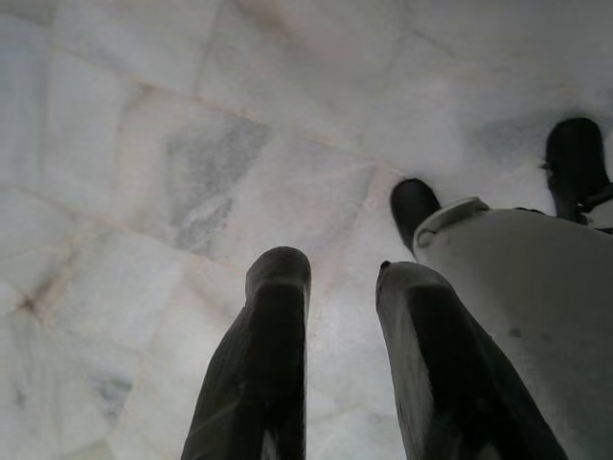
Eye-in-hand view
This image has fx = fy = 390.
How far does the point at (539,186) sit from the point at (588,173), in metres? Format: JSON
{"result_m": 0.068}

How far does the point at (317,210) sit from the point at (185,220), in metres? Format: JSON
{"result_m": 0.234}

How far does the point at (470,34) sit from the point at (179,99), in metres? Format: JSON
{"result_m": 0.459}

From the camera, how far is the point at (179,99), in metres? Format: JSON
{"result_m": 0.636}

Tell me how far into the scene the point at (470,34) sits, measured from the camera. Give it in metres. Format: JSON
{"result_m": 0.544}

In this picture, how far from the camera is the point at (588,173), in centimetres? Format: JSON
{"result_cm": 50.8}

